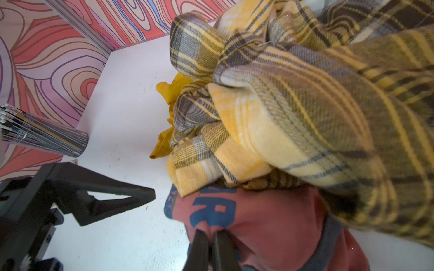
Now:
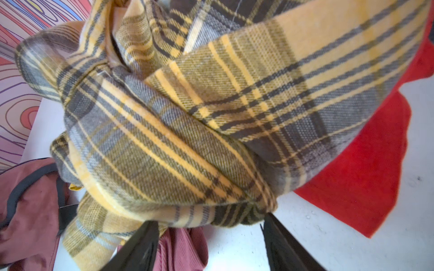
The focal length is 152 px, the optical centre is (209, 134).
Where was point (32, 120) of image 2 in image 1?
[90, 91]
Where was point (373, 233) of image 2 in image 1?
out of view
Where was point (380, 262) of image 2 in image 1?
out of view
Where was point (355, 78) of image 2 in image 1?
out of view
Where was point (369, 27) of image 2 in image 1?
out of view
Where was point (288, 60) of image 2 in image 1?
out of view
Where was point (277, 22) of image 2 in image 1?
out of view
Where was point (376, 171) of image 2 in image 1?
out of view
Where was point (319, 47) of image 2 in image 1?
out of view
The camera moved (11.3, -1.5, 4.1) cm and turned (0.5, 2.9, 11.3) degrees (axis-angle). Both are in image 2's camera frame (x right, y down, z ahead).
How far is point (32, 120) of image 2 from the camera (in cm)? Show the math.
Same point in image 1: (90, 91)
Lens distortion: small
Without the rotation = (90, 91) rotated by (-0.5, -2.9, -11.3) degrees = (71, 116)
Shift in x = 71 - 32 = 39 px
Pixels from centre = 71 - 209 = -138 px
Depth = (focal length * move right - pixels from centre * move ahead) / shift = (152 * 11.3 - (-138) * 4.1) / 39 = (1717.6 - (-565.8)) / 39 = 2283.4 / 39 = 58.5 cm
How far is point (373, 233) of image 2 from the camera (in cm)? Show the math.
Same point in image 1: out of view, so can't triangulate
Estimated depth: about 12.0 cm
